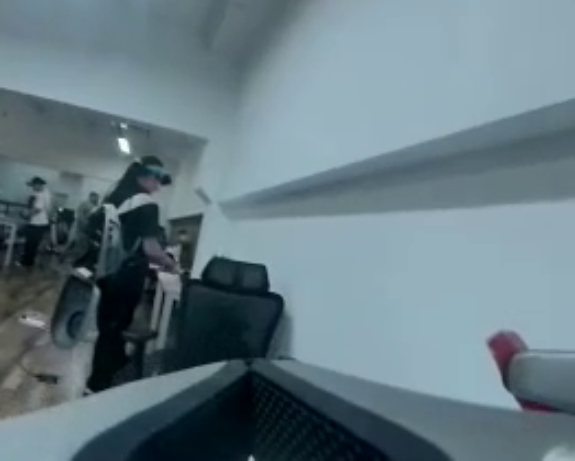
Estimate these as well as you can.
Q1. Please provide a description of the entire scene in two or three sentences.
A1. The photo shows an indoor room with pale walls, where a person in dark clothing with a light band across the upper body and something worn on the head stands beside a dark, mesh-backed chair with a headrest. Other people are visible further back on the left, above a brown floor. In the foreground are a dark, open-looking object with a perforated inner surface and a pale surface around it, and a red and grey object protrudes from the right edge.

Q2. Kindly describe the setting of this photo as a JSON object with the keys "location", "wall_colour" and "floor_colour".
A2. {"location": "indoor room resembling a workspace", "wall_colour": "pale bluish white", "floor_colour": "brown"}

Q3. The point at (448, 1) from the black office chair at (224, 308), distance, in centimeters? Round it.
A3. 156

